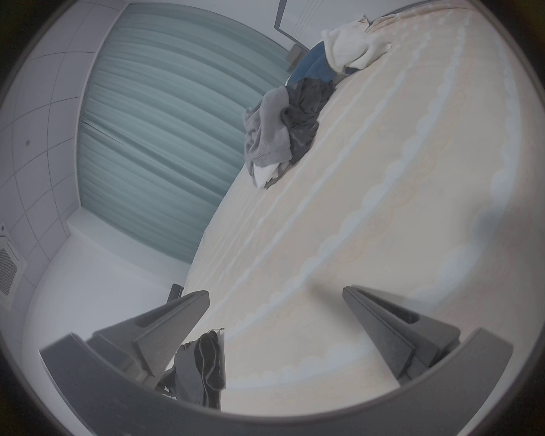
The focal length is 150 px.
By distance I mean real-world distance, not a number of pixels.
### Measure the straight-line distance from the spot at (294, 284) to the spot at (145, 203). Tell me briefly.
237.6 centimeters

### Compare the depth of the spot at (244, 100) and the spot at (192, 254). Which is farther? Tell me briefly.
The spot at (192, 254), it's more distant.

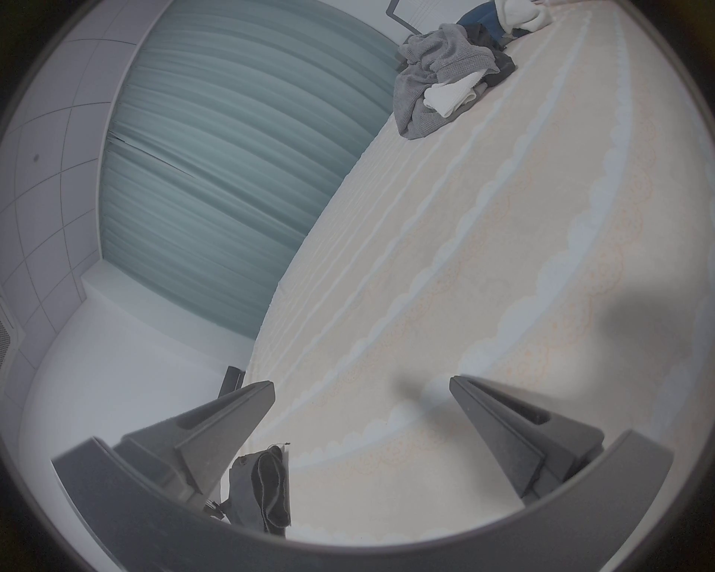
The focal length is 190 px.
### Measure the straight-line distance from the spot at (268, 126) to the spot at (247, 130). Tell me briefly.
16.7 centimeters

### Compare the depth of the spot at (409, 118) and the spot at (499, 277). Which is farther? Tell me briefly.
The spot at (409, 118), it's more distant.

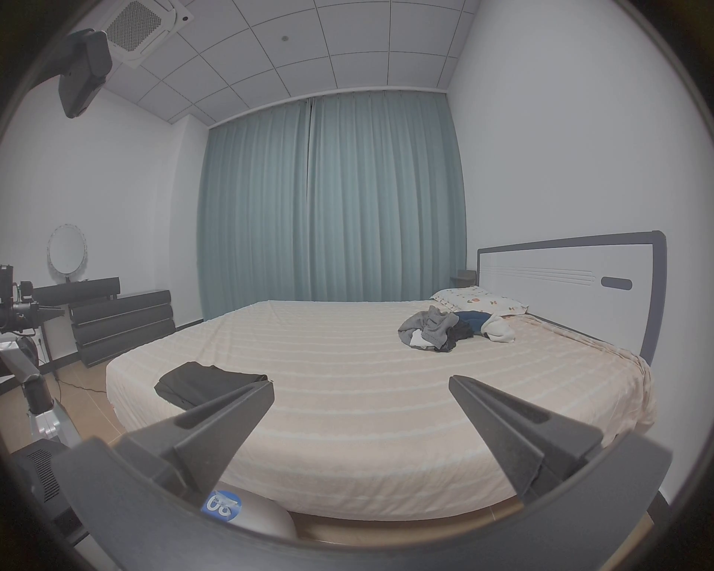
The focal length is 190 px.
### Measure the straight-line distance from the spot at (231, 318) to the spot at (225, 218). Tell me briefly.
166.6 centimeters

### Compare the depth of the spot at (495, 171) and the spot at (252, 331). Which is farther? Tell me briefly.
The spot at (495, 171), it's more distant.

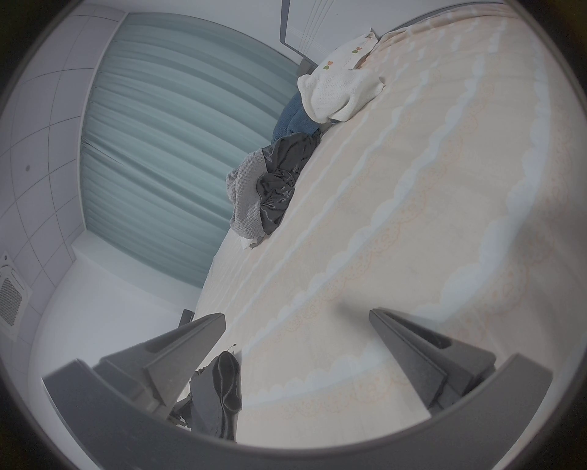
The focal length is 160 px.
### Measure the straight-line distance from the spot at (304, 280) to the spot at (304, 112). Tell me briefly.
32.6 centimeters

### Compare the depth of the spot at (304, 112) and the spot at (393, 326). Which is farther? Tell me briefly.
The spot at (304, 112), it's more distant.

